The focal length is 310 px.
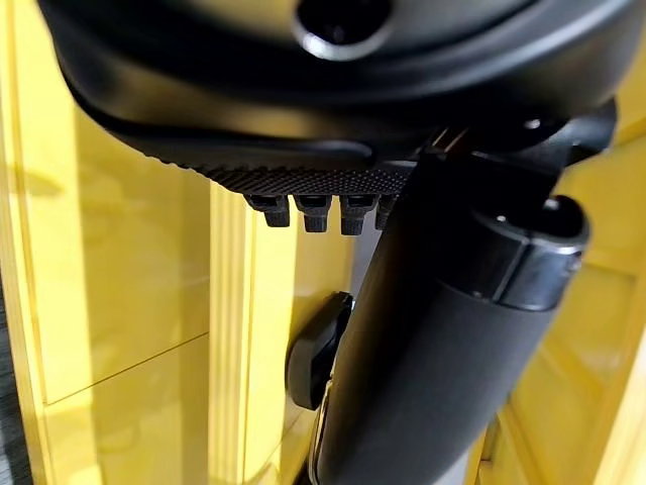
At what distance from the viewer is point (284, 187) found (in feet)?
0.318

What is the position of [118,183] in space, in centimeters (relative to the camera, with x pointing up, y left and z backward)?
(13.7, 41.5, -57.7)

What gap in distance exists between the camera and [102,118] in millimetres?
58

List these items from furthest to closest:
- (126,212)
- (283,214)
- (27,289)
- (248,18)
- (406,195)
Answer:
1. (126,212)
2. (27,289)
3. (283,214)
4. (406,195)
5. (248,18)

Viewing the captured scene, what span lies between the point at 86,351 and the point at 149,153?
695 mm

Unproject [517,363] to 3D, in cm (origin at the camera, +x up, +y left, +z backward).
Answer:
(-2.5, -4.2, -7.1)

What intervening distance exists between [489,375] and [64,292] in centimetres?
67.7

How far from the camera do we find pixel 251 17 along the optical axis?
44 millimetres

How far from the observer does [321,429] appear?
0.099 metres

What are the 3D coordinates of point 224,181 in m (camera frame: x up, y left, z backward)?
(0.023, 0.035, -0.093)

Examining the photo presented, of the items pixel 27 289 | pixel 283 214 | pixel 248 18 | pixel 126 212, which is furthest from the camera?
pixel 126 212

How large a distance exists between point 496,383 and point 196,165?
0.091 m

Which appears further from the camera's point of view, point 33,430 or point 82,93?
point 33,430

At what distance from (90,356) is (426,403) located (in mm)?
723

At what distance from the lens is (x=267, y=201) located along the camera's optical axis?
0.426 ft

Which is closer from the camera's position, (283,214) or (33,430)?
(283,214)

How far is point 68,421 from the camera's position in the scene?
559 mm

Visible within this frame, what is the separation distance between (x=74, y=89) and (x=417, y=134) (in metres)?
0.064

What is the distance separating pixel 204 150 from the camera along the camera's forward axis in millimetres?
66

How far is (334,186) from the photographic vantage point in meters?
0.090

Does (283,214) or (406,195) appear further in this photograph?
(283,214)

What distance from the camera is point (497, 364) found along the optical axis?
0.070 m

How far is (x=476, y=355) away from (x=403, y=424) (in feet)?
0.100
